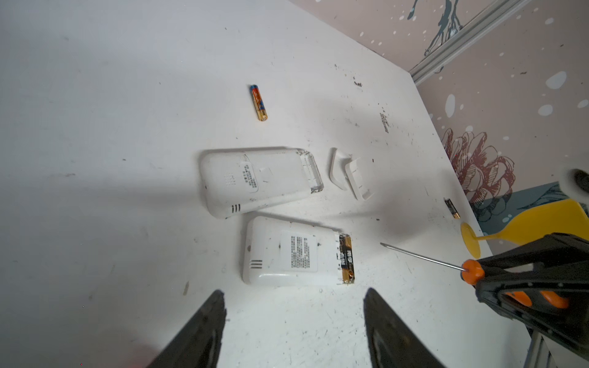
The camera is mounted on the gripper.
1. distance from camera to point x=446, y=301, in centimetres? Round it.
33 cm
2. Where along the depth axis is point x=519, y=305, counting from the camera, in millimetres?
165 mm
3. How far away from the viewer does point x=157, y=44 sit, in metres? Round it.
0.21 m
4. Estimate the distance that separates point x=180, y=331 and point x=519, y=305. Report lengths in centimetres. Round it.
24 cm
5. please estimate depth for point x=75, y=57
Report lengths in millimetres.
162 mm
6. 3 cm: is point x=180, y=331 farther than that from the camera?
yes
